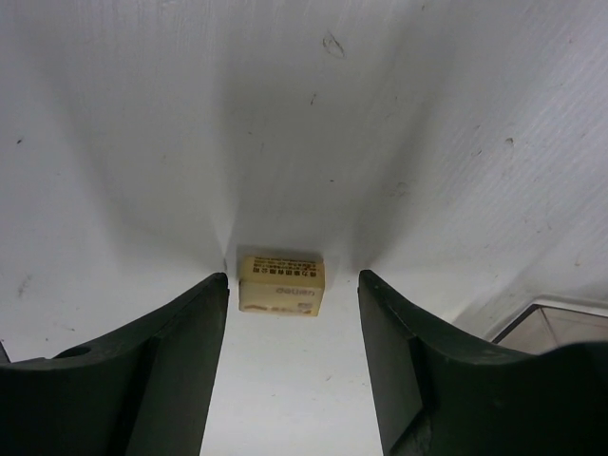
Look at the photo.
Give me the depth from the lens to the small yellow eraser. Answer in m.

0.141

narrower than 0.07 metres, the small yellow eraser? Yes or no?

yes

